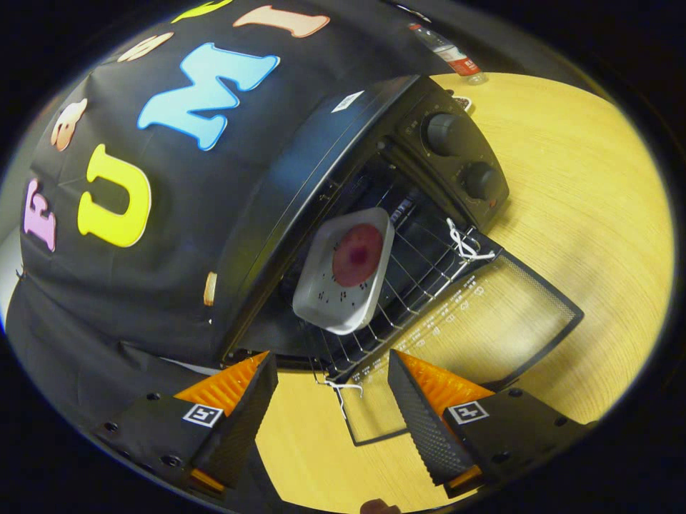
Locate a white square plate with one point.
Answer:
(344,275)

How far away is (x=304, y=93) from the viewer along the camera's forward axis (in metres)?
0.426

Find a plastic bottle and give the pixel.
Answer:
(447, 52)

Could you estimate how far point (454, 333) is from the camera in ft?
0.642

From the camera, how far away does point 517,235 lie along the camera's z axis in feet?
0.597

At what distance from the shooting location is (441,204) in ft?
0.529

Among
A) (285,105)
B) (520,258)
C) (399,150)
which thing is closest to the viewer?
(399,150)

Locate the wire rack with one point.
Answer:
(422, 278)

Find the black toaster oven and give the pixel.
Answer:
(315, 178)

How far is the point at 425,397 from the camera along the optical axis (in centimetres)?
8.0

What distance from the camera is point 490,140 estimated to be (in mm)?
244

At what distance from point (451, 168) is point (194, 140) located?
0.569 meters

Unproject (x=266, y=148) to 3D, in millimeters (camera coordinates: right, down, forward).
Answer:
(-184, -305, 478)

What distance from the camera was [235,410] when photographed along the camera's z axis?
0.067 metres

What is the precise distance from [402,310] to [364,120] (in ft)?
0.627

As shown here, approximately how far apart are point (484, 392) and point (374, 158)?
0.164m

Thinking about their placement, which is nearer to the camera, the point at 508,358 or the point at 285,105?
the point at 508,358

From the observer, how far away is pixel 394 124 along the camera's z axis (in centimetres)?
11.1

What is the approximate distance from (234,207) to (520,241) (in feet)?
1.904

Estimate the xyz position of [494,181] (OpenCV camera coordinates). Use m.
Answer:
(0.119, -0.068, 0.143)

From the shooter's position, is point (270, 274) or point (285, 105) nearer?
point (270, 274)
